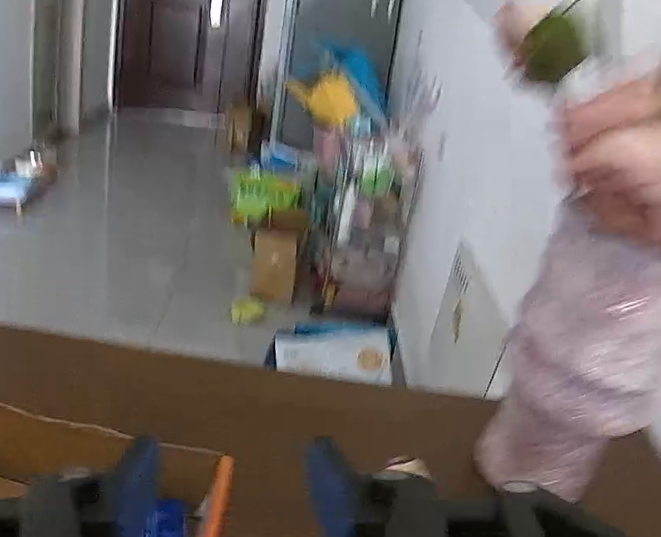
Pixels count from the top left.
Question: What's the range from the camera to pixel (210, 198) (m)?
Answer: ~3.10 metres

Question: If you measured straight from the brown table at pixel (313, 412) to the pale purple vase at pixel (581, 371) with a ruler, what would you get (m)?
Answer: ~0.24 metres

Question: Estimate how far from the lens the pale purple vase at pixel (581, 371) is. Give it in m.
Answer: ~0.39 metres

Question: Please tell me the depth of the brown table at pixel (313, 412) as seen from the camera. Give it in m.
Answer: ~0.52 metres

